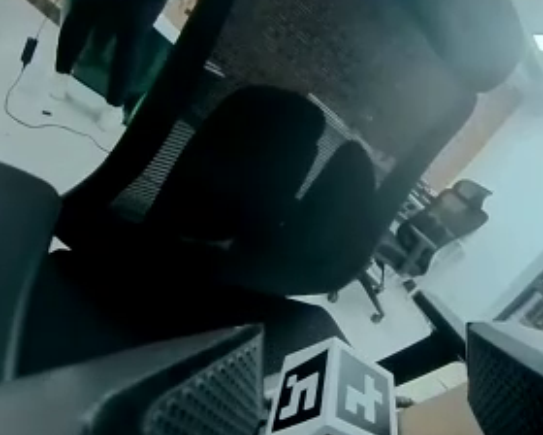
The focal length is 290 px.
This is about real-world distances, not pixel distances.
How much distance lies between the point at x=365, y=173 and the point at x=542, y=55, point to point?
Answer: 3.09 m
is the point at x=456, y=307 further away than 5 m from cam
Write 1 for yes and 0 for no.
Answer: 0
Less than 3 m between the lens and the point at x=441, y=381? Write 1 for yes and 0 for no.
Answer: 1
Quick one: depth of the point at x=414, y=18?
Answer: 0.32 m
Which is farther away in this picture, the point at x=415, y=267 or the point at x=365, y=173?
Answer: The point at x=415, y=267
